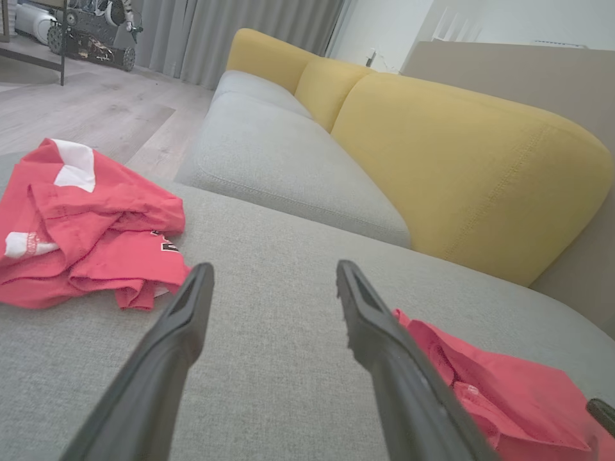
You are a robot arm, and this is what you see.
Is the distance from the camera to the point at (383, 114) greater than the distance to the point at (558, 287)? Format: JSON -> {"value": true}
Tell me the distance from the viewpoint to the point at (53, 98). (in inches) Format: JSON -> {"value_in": 59.8}
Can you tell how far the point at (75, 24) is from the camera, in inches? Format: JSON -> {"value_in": 91.8}
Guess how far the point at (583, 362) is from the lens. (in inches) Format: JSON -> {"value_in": 17.1}
